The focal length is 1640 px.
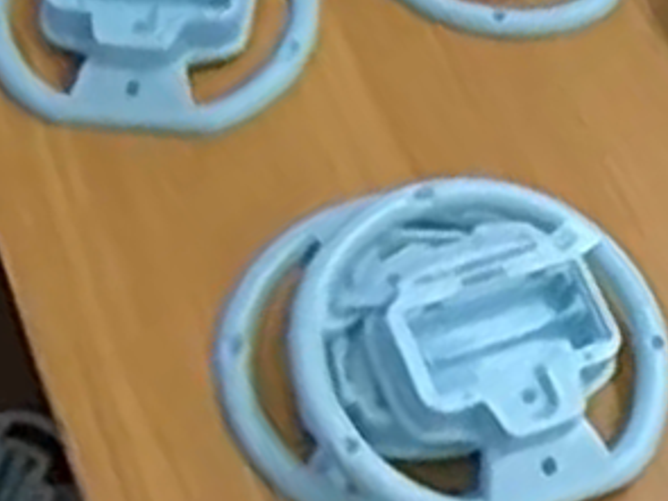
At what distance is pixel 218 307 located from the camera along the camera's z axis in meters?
0.474

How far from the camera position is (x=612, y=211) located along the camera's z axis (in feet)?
1.630

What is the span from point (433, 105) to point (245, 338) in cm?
10.3

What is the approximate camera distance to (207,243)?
48.3 centimetres

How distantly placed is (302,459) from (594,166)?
132mm

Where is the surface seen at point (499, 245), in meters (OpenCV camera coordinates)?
(0.045, -0.001, 0.445)

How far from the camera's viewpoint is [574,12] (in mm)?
529

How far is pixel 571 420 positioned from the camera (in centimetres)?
43.0

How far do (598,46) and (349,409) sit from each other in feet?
0.526

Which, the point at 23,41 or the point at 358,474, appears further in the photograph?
the point at 23,41

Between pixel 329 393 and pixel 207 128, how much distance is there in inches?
4.37

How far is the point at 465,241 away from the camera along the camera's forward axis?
1.463ft

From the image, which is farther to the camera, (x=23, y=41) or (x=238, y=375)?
(x=23, y=41)

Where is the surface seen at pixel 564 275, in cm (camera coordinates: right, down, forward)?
(6.3, 0.7, 44.5)

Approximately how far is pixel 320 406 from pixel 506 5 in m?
0.164

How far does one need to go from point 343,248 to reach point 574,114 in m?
0.102

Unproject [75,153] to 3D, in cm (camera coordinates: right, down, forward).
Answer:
(-7.6, -2.9, 49.4)

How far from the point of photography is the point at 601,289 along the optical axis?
0.450 m

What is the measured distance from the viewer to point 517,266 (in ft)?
1.452

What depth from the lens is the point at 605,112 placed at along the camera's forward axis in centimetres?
51.4
